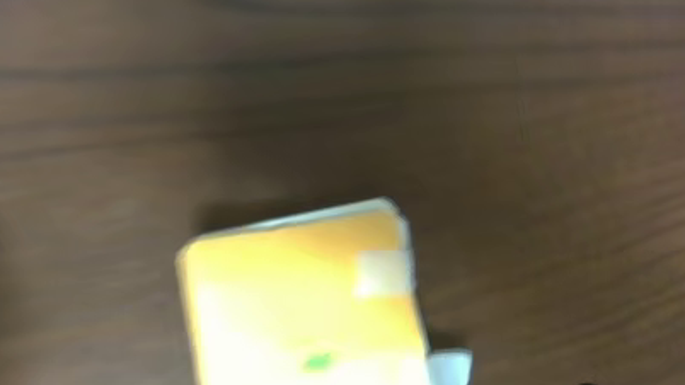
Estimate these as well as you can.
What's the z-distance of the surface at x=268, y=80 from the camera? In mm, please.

Roughly 229 millimeters from the viewpoint.

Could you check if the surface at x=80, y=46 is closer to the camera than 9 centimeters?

No.

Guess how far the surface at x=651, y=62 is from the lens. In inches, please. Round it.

10 inches.

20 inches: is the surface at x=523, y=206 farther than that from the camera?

No.

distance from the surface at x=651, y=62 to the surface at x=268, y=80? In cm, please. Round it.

The distance is about 17 centimeters.

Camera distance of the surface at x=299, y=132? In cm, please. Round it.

Depth: 23 centimeters.

